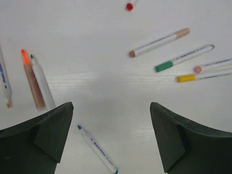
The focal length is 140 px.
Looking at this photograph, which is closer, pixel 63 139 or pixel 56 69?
pixel 63 139

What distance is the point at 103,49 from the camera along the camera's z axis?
25.0 centimetres

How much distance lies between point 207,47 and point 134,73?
0.494 ft

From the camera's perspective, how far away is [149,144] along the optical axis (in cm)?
26.9

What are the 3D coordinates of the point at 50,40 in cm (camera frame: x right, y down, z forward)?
(-11.3, -8.3, 23.9)

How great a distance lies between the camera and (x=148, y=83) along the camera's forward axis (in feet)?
0.865

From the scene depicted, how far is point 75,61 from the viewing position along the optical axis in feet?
0.806

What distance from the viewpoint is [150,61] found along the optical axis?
0.262 meters

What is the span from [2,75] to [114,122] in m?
0.201

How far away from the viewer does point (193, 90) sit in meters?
0.275

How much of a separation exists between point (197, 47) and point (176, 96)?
0.343 ft

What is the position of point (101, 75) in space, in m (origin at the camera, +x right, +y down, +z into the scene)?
(-0.027, -0.024, 0.252)

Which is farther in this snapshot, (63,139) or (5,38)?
(5,38)

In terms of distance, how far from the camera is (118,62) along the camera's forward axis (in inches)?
10.03

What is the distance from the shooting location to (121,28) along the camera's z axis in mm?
252

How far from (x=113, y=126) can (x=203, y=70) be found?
0.200 meters

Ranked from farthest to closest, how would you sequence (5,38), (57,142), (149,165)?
(149,165) > (5,38) > (57,142)
